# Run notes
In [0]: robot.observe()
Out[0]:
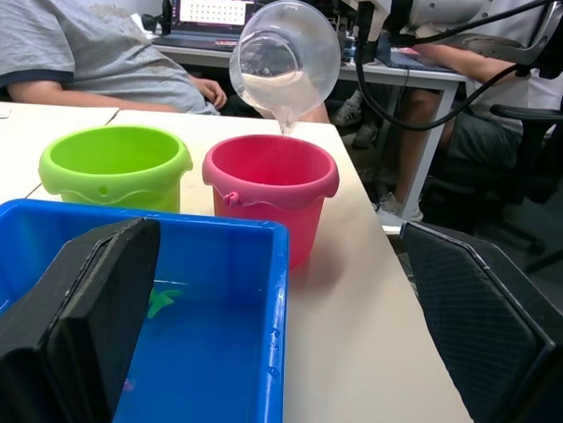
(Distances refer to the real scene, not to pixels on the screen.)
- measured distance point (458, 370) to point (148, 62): 99.4cm
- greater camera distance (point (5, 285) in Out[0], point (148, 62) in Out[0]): Point (148, 62) in Out[0]
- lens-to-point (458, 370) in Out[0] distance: 7.4cm
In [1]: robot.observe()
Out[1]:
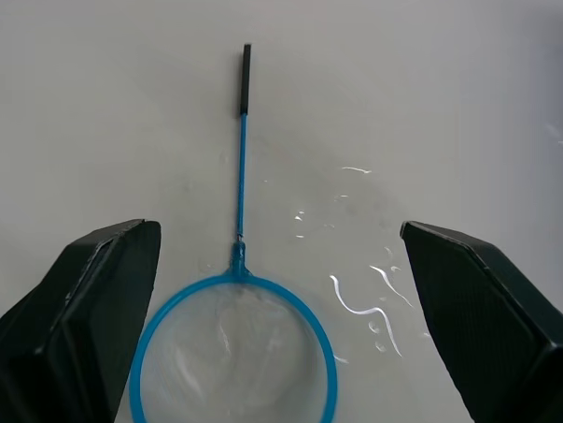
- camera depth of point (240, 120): 17.9cm
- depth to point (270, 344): 14.3cm
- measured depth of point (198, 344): 14.3cm
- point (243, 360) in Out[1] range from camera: 14.2cm
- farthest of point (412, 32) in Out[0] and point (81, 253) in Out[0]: Point (412, 32) in Out[0]
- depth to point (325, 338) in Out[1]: 14.2cm
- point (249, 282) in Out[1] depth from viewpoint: 14.9cm
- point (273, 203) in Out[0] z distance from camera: 28.1cm
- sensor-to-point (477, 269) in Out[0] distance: 6.9cm
